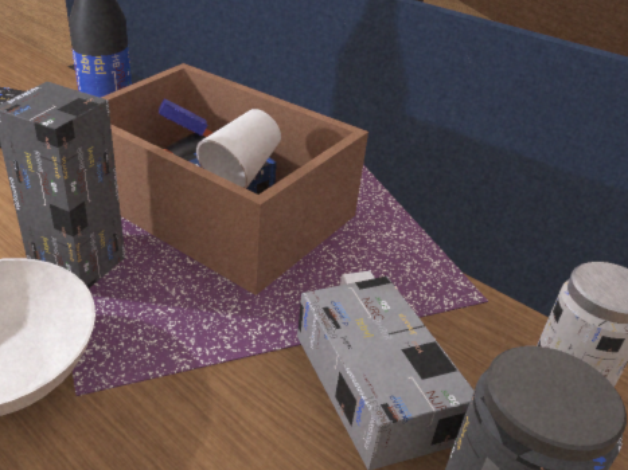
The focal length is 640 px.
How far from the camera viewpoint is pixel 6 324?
616mm

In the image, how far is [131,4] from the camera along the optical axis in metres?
1.51

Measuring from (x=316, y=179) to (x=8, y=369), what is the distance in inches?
14.45

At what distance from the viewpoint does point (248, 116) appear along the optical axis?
73.1 cm

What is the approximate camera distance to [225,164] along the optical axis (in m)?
0.76

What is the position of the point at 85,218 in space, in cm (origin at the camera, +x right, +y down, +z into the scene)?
(-23.3, -1.7, 63.2)

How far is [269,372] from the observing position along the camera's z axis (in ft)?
2.03

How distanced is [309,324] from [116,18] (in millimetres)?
487

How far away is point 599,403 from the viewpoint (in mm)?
433

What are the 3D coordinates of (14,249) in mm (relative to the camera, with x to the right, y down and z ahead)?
(-354, 17, 722)

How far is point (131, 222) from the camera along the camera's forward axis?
781mm

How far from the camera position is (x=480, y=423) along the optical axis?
1.442 ft

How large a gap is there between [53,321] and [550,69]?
2.500 feet

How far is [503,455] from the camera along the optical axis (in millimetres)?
427

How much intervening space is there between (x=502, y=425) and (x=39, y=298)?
444 millimetres

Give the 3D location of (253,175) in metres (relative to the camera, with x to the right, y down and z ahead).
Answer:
(-0.069, -0.067, 0.716)
